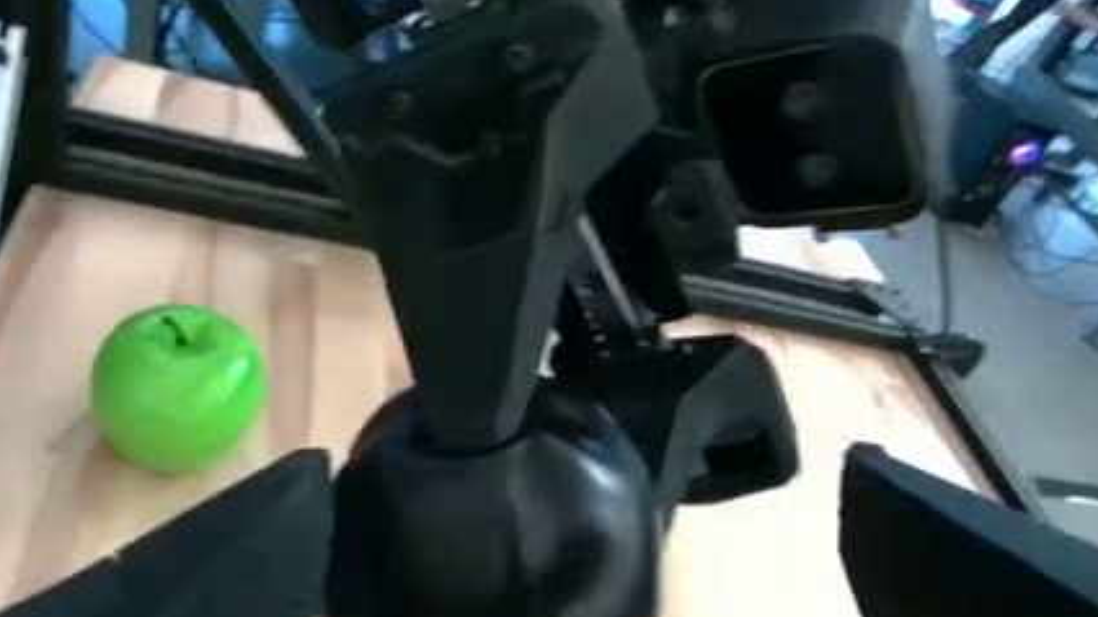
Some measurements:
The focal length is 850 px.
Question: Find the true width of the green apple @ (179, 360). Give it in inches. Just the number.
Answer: 3.1

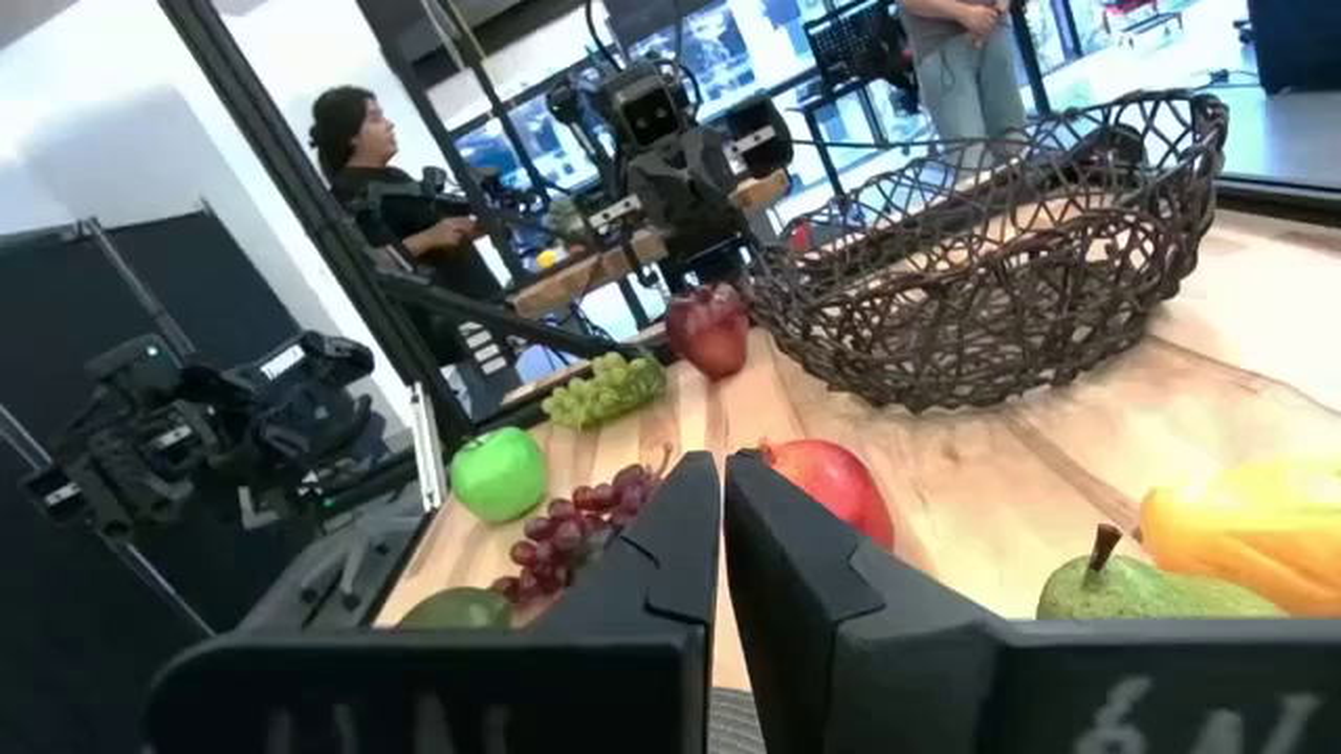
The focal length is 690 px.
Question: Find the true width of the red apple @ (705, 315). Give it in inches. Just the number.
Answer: 3.0

